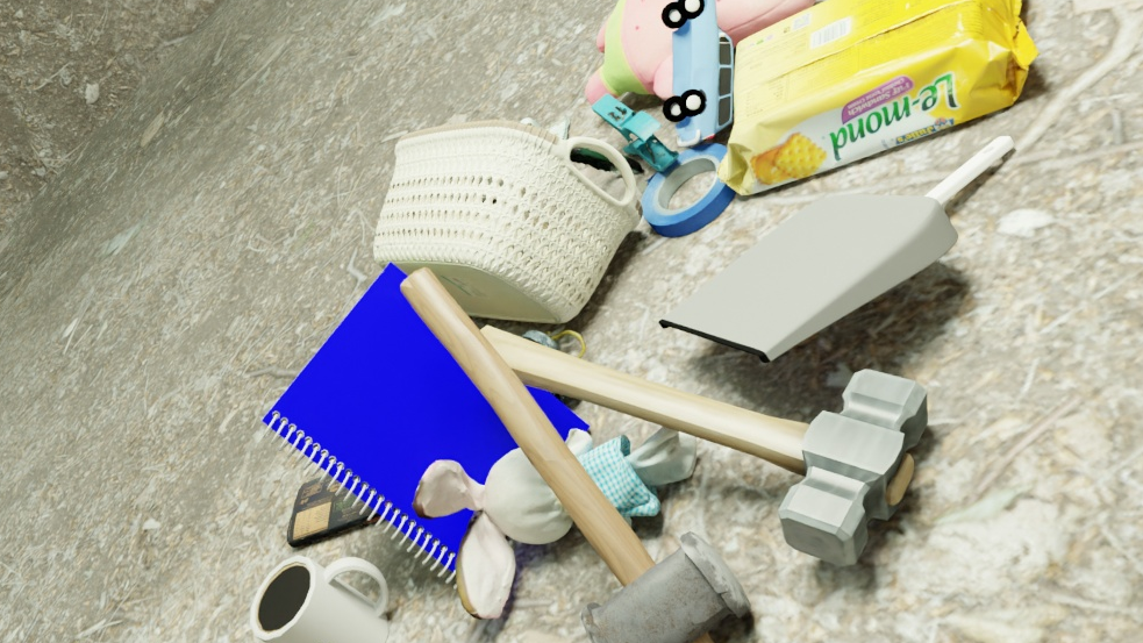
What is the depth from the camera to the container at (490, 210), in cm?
98.9
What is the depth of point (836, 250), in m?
0.730
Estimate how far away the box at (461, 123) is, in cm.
118.4
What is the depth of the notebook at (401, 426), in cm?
85.4
